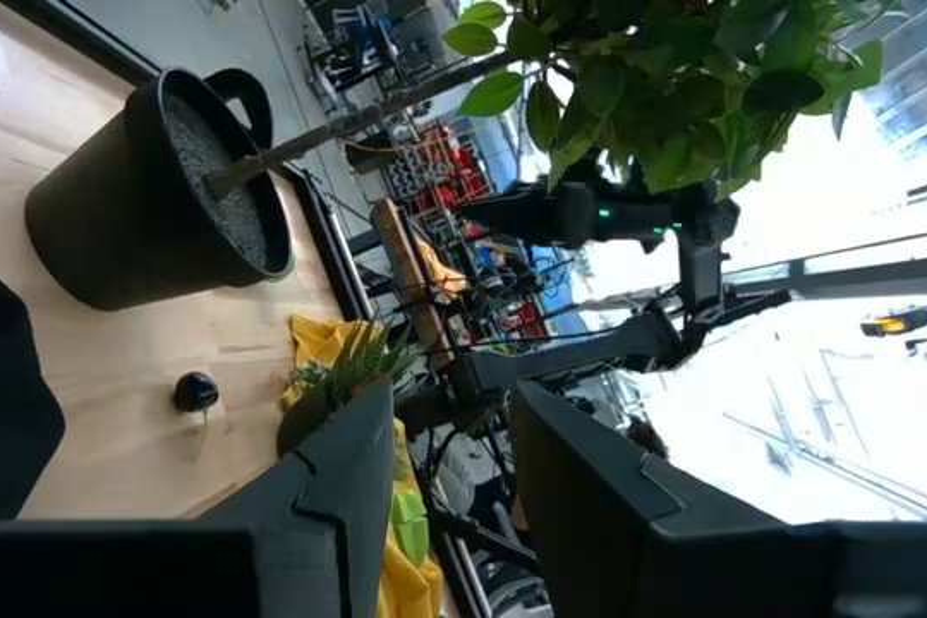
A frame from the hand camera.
Current distance from fingertips to the small spiky potted plant? Use cm.
=> 33.5
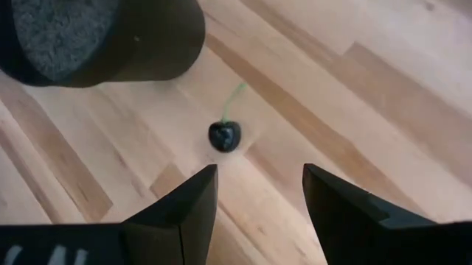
Current distance from fingertips to the dark cherry? Use cm.
=> 7.2
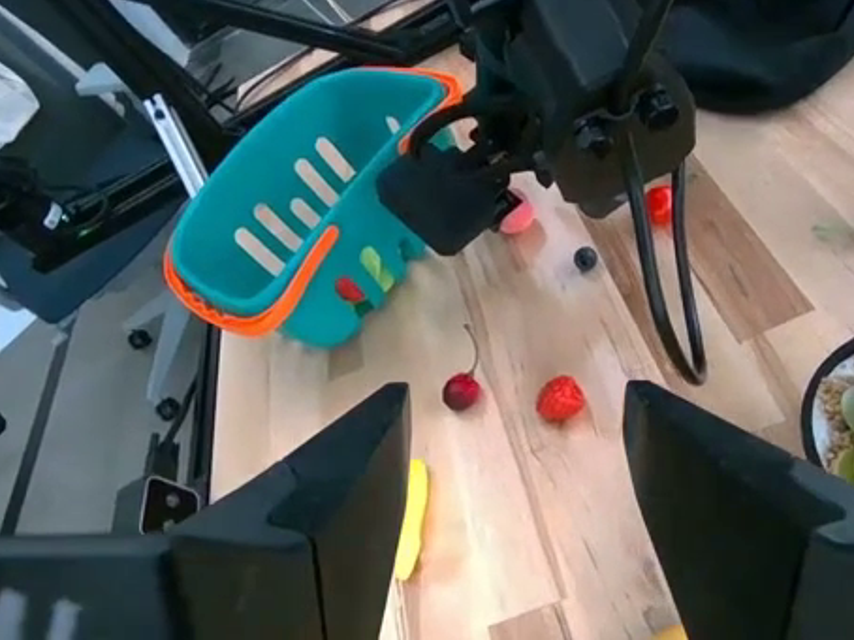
Current distance from fingertips to the small dark berry @ <587, 255>? Use cm.
=> 30.5
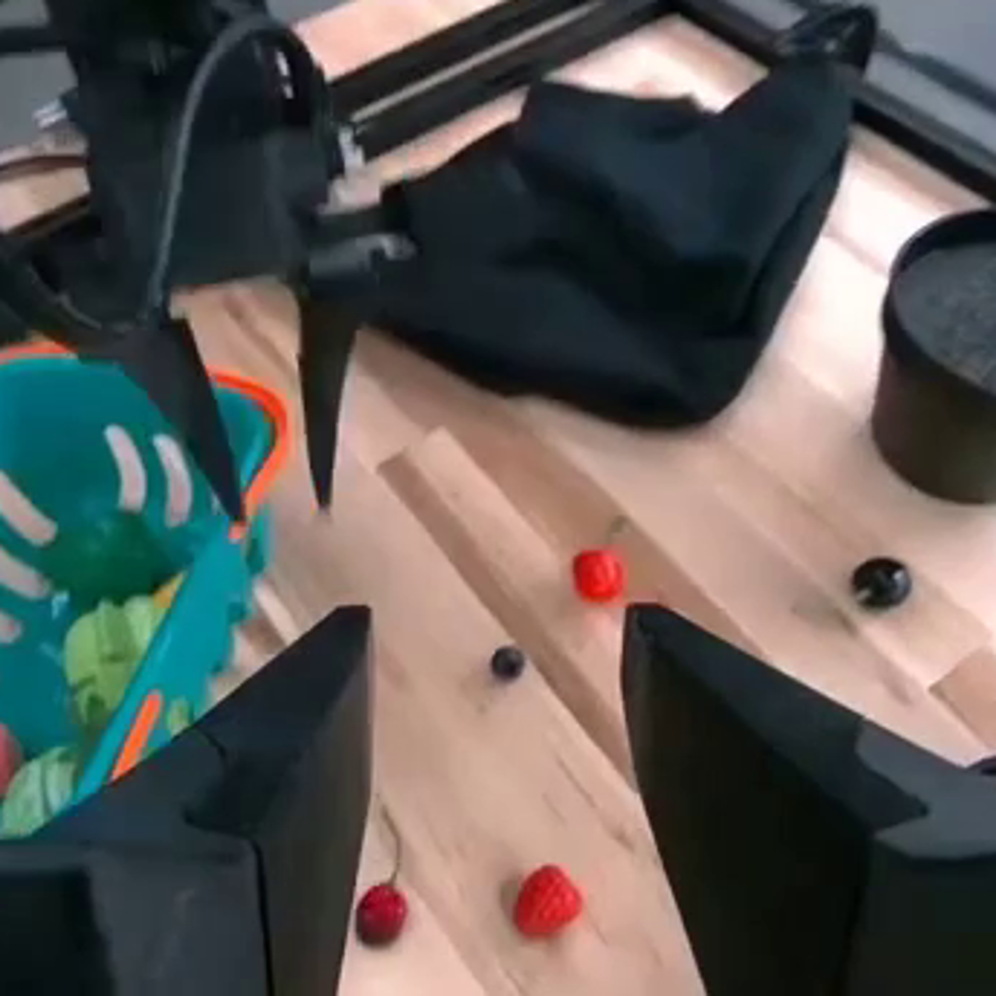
Current distance from fingertips to the red ball @ <380, 904>? Use cm.
=> 29.7
